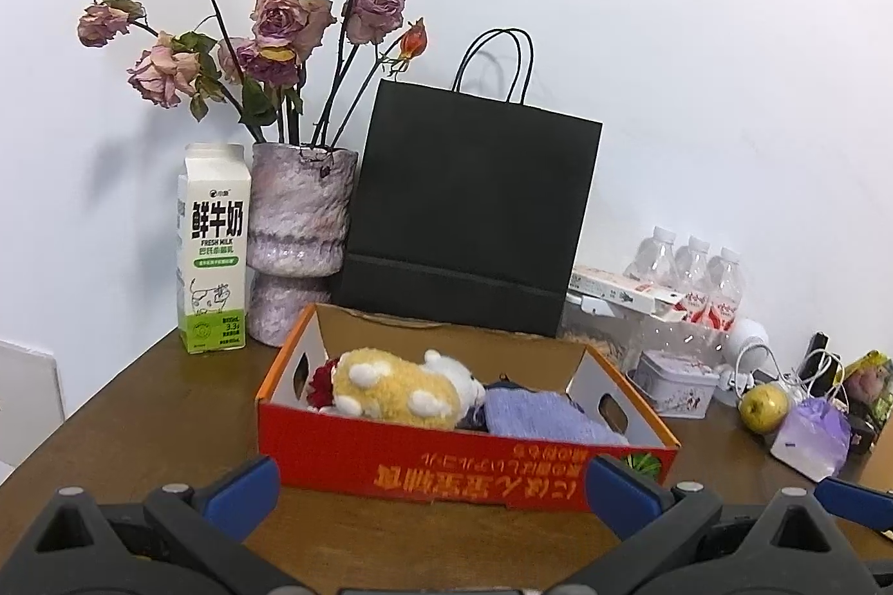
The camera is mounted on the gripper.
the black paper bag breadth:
25.0cm.
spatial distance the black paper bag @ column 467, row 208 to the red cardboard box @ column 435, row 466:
29.3cm.
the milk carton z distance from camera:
47.4cm.
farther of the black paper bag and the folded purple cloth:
The black paper bag.
